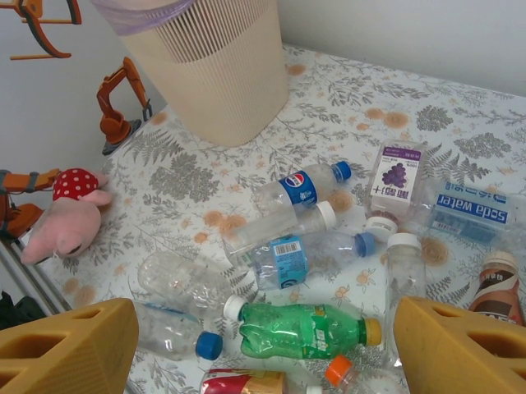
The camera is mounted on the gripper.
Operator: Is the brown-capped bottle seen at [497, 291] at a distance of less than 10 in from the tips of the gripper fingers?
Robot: No.
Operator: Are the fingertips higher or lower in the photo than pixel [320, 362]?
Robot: The fingertips are higher in the photo.
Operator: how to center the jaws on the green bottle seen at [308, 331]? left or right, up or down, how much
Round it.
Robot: Go 2 in to the right and 9 in down.
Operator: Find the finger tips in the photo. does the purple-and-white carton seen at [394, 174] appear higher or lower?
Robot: The purple-and-white carton seen at [394, 174] is higher in the photo.
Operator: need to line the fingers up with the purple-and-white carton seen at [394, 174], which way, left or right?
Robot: My answer: right.
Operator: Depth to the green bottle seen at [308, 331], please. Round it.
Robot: About 14 in.
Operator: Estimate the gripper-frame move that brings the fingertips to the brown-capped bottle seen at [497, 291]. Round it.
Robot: The hand-frame displacement from the fingertips to the brown-capped bottle seen at [497, 291] is 10 in to the right, 7 in down and 8 in forward.
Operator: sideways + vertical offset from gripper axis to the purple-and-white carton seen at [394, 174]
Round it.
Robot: The sideways and vertical offset from the gripper's axis to the purple-and-white carton seen at [394, 174] is 7 in to the right and 4 in down.
